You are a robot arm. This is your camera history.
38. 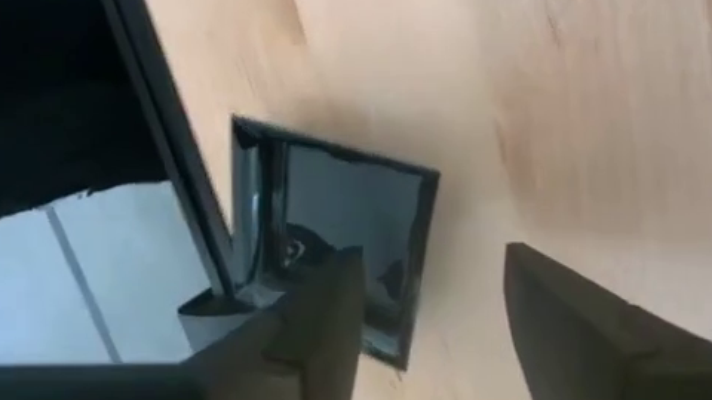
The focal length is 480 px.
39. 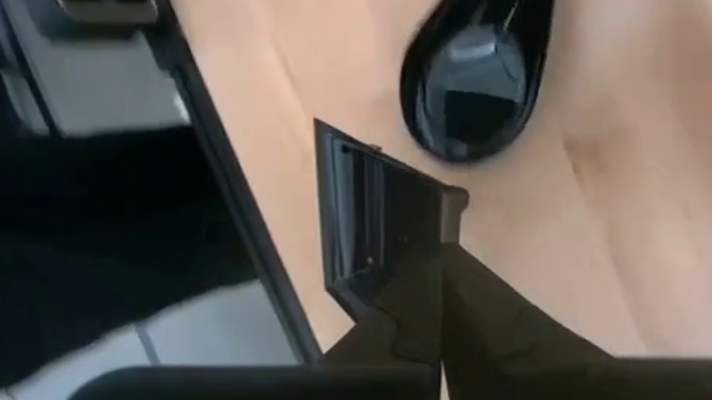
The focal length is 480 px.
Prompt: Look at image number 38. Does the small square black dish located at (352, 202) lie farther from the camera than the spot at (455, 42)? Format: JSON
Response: {"value": true}

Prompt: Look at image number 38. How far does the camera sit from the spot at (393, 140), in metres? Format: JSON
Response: {"value_m": 0.126}

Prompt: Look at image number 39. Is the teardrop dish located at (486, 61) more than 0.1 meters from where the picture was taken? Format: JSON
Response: {"value": true}

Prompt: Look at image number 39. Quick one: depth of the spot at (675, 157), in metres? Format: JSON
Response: {"value_m": 0.135}

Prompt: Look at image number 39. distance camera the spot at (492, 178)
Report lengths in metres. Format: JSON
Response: {"value_m": 0.168}

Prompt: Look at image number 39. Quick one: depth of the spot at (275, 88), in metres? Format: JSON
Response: {"value_m": 0.212}

